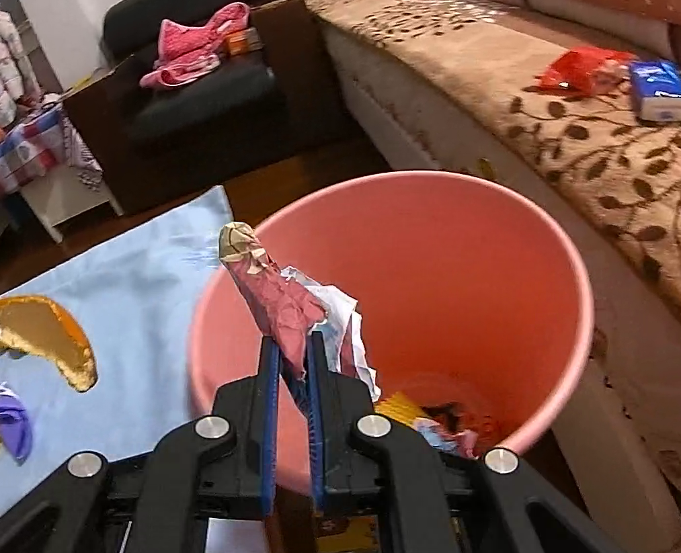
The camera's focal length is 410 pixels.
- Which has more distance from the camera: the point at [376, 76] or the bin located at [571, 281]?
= point at [376, 76]
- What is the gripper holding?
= It is holding a crumpled reddish and white wrapper.
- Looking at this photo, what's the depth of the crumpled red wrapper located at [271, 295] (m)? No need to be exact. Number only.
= 0.13
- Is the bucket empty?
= No, there is trash inside.
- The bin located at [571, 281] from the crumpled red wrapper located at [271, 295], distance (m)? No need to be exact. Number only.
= 0.16
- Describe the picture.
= A black gripper holds a crumpled wrapper over a pink bucket in a living room, with a light blue cloth on the left and a patterned sofa on the right.
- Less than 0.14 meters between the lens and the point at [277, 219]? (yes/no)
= no
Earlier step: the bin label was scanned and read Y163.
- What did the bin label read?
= Y163
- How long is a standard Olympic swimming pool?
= An Olympic swimming pool is 50 metres long.
